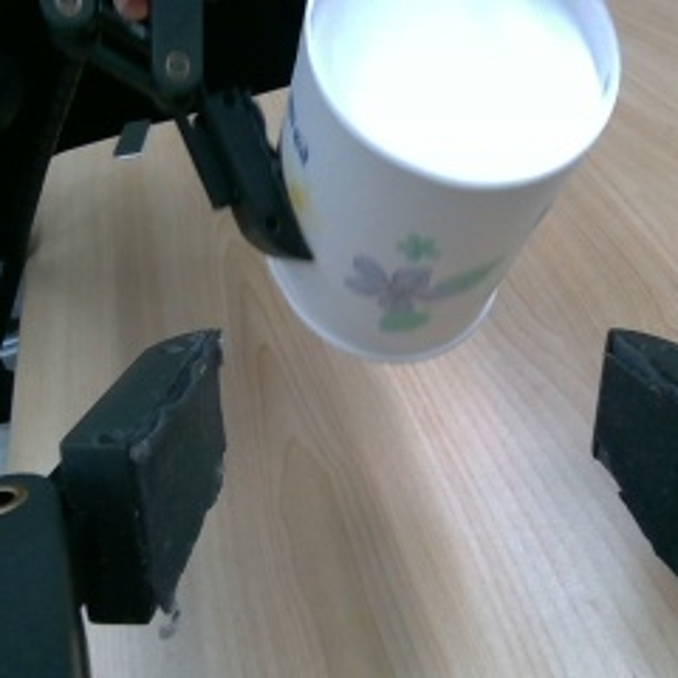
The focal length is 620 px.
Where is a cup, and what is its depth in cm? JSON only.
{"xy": [450, 103], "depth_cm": 10.4}
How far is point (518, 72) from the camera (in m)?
0.107
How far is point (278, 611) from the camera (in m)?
0.221
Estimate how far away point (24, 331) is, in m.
0.339
